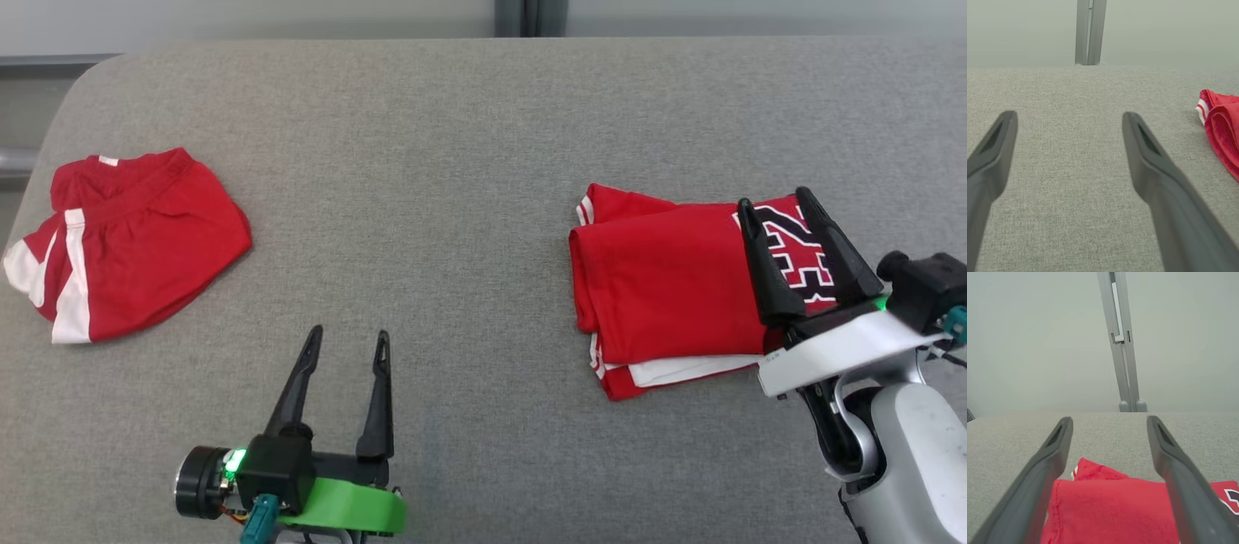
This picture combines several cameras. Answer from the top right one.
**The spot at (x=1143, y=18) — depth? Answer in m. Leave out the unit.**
0.731

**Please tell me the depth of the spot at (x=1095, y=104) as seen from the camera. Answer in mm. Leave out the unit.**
345

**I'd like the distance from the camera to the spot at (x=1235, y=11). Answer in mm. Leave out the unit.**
778

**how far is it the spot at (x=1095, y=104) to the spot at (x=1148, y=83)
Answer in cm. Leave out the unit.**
11.0

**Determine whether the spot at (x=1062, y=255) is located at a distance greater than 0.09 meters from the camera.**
yes

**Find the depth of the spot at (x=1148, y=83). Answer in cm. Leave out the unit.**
41.1

